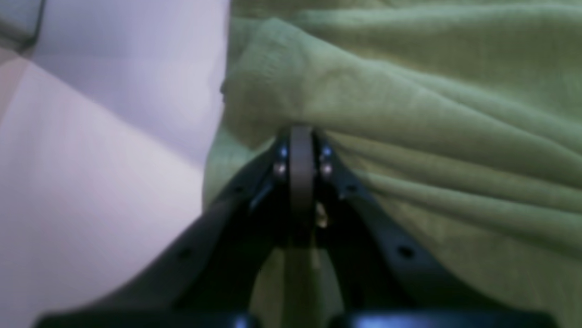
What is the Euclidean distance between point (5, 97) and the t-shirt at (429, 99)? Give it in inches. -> That's roughly 9.7 inches.
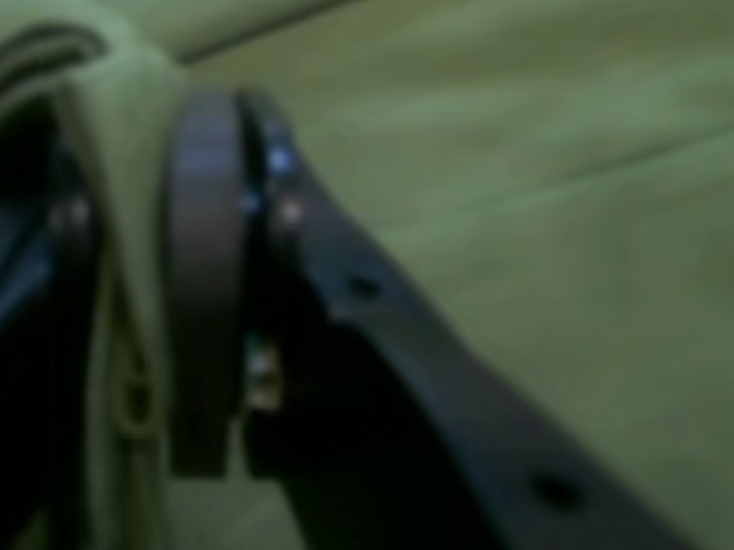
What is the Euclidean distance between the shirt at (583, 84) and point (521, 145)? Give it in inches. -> That's roughly 0.7 inches.
